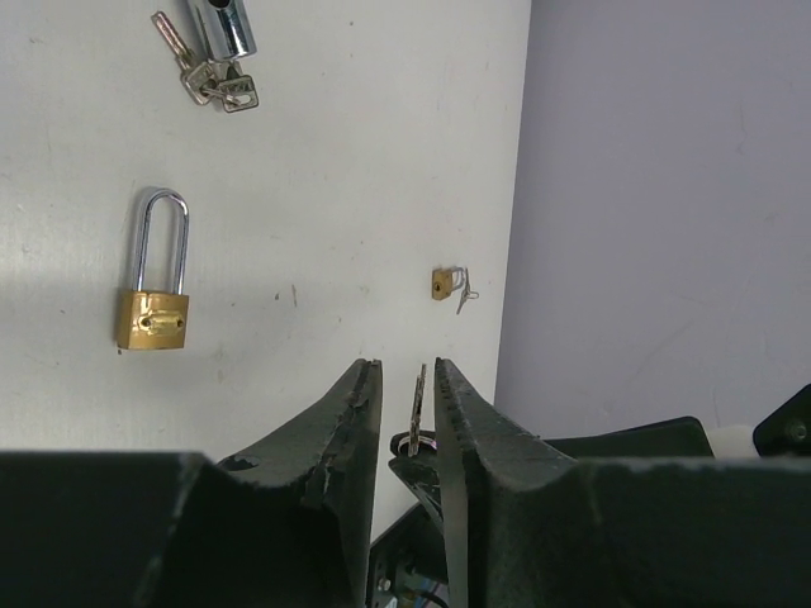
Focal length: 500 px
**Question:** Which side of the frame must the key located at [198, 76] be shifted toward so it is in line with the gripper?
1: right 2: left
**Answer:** 1

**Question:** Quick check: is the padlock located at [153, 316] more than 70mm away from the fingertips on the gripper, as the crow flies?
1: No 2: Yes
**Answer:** 2

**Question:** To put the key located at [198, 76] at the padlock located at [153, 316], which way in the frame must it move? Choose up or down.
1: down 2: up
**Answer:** 1

